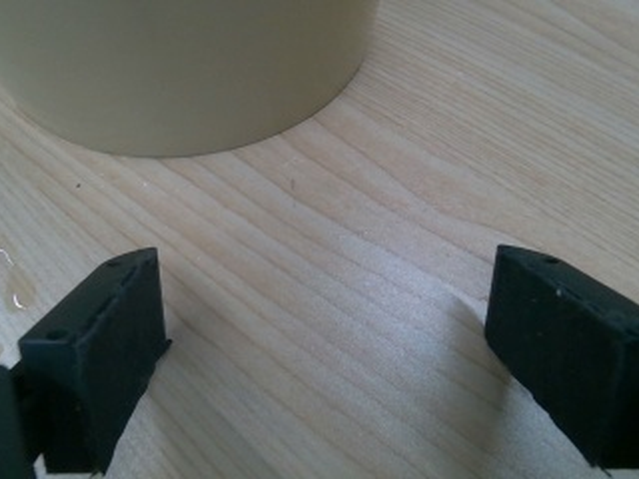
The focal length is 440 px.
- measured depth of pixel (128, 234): 11 centimetres.
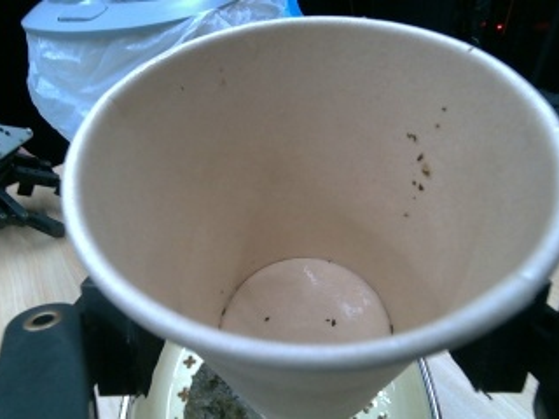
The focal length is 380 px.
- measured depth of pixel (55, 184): 48 centimetres.
